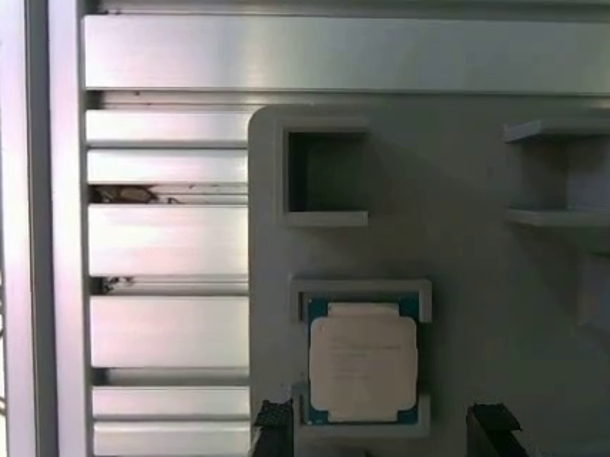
[request] Estimate how far from the lens the cpu at [364, 366] is. [cm] Just the number.
[reply] 22.6
[request] How far does the camera sit from the point at [596, 429] in cm? Just the number.
[reply] 24.1
[request] Depth reading at the point at [394, 98] in cm? Just the number.
[reply] 23.8
